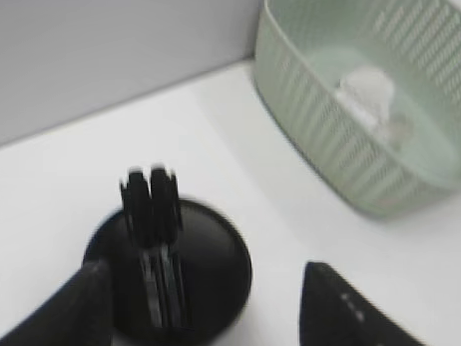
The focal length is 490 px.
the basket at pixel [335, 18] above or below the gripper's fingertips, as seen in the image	above
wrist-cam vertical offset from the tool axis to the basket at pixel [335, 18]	up by 0.040 m
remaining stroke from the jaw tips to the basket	0.367 m
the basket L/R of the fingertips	right
